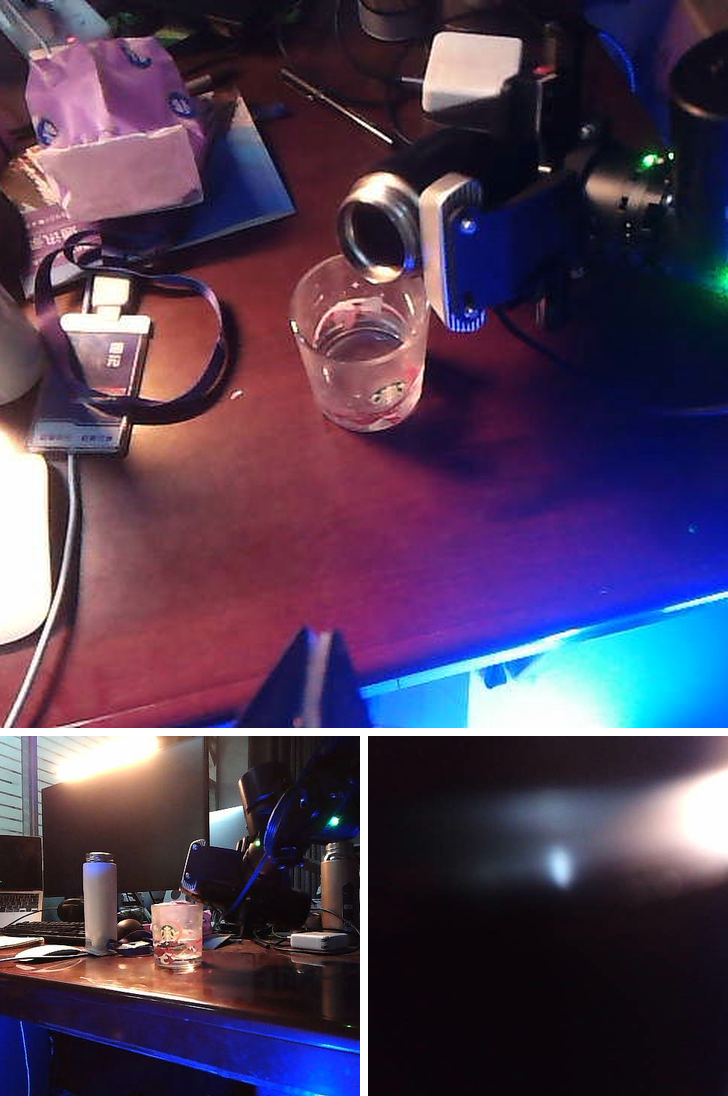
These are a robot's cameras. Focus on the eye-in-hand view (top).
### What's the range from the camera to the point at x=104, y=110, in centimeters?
46.7 centimeters, roughly.

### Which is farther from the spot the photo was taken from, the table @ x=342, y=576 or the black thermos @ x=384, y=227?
I think the table.

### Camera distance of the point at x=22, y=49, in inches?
Depth: 24.3 inches.

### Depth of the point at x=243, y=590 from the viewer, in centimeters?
I'd estimate 39.8 centimeters.

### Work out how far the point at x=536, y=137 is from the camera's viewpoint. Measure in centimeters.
33.8 centimeters.

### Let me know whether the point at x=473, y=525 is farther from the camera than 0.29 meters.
Yes.

